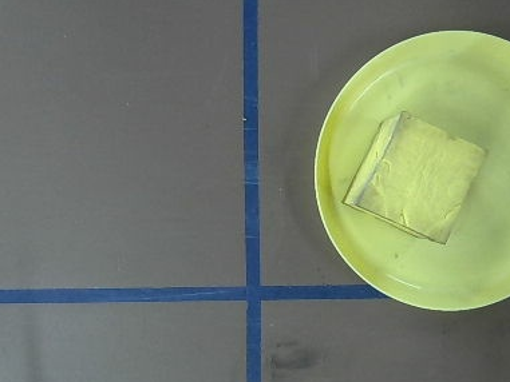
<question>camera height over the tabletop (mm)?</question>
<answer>The camera is at 428 mm.</answer>
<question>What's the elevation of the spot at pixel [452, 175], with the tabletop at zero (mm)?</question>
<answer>It's 52 mm up.</answer>
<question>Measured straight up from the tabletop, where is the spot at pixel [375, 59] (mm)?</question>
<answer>Its height is 17 mm.</answer>
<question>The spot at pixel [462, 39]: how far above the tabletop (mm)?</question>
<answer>It's 15 mm up.</answer>
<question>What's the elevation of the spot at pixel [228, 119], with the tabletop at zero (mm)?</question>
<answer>It's 0 mm up.</answer>
